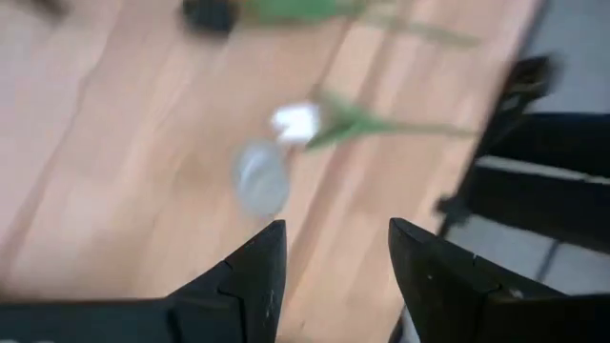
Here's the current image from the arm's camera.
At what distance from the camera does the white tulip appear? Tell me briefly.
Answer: Roughly 0.322 m.
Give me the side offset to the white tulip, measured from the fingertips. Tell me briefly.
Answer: Approximately 0.021 m to the left.
